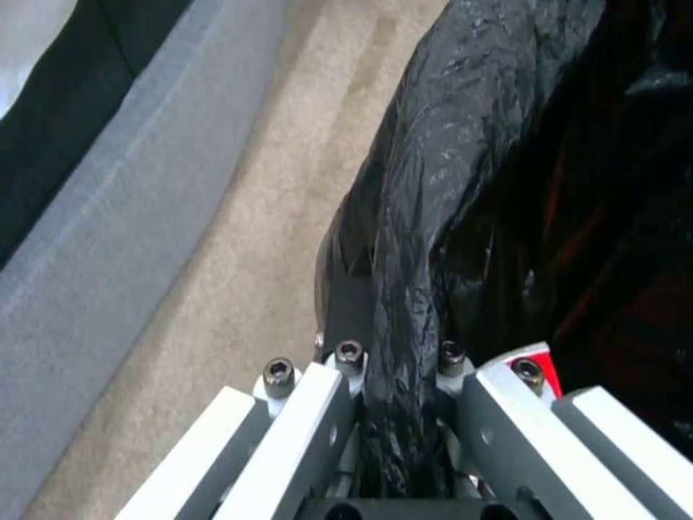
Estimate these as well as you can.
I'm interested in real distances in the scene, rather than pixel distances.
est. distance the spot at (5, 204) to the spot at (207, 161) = 23.9 centimetres.
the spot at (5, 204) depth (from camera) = 28.5 centimetres.
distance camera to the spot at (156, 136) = 40.0 centimetres.
